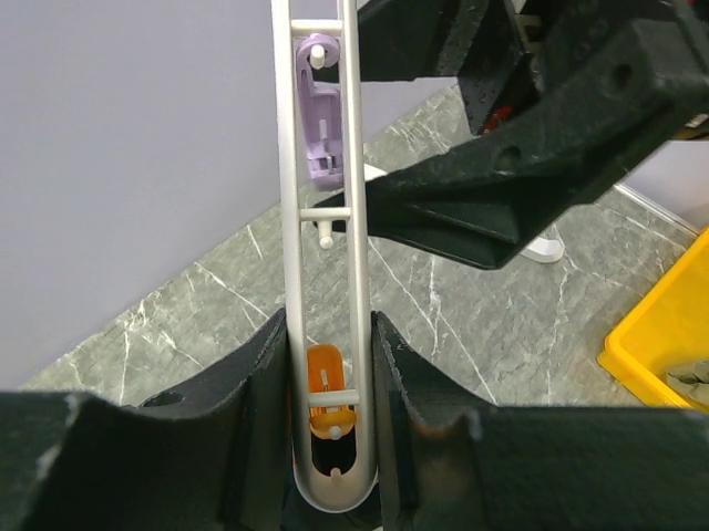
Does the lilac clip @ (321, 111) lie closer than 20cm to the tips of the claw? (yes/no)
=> Yes
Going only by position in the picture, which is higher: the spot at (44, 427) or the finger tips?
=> The finger tips
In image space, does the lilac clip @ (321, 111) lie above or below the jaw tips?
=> Above
